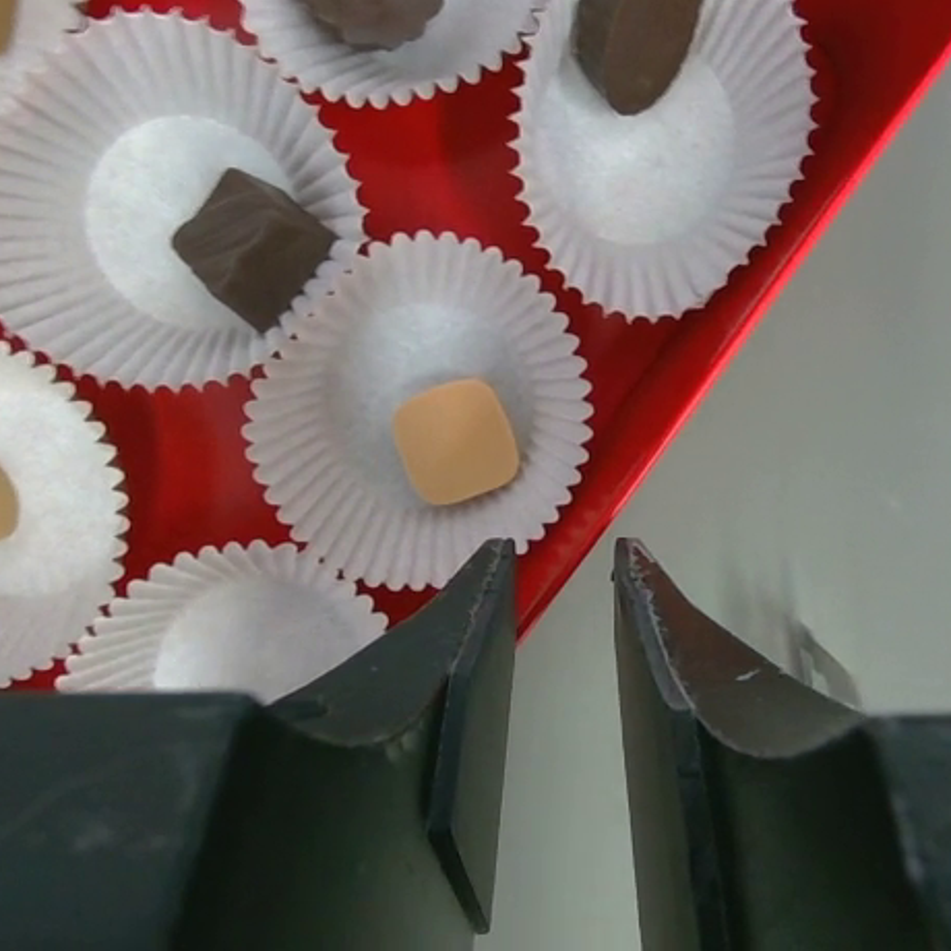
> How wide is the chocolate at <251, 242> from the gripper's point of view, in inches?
1.0 inches
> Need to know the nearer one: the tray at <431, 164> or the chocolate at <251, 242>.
the chocolate
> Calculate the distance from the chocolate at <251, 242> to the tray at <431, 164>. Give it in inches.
1.8 inches
